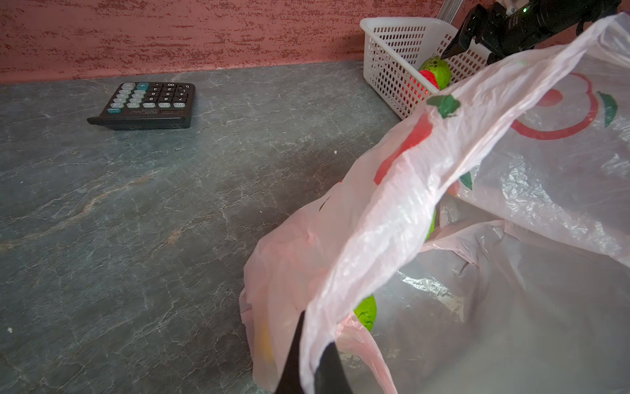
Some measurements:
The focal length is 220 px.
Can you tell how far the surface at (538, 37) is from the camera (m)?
0.317 m
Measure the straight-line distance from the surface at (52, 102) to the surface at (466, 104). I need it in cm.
56.2 cm
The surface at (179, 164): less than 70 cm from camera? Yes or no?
yes
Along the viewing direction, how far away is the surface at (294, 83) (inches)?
19.4 in
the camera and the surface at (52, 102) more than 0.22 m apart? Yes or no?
yes
